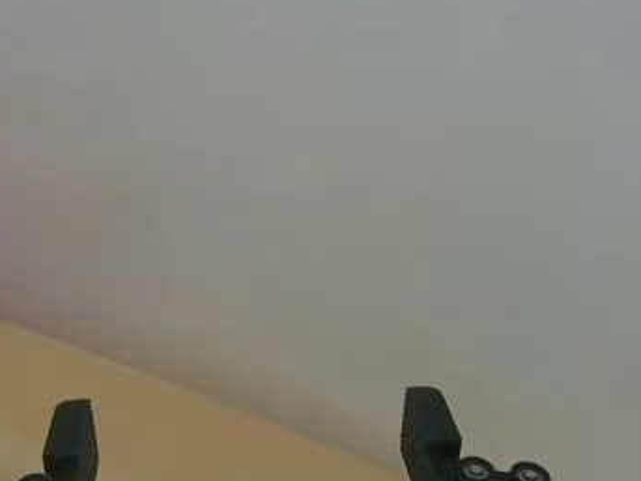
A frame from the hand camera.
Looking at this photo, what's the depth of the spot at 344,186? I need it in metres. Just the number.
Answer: 0.336
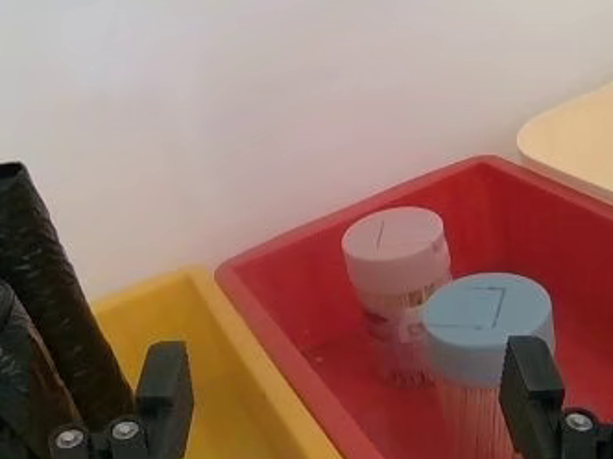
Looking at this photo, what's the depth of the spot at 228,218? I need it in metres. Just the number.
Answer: 0.442
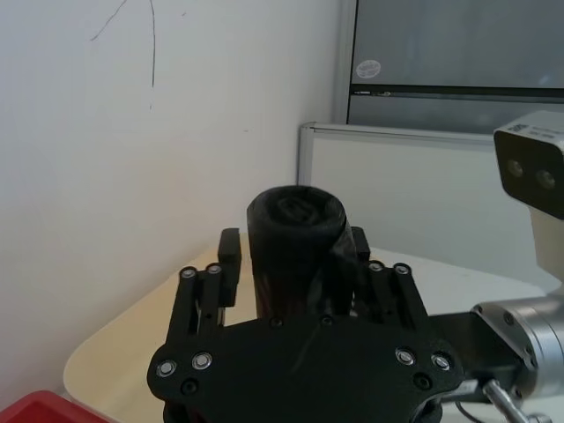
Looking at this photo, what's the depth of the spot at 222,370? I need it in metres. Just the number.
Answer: 0.109
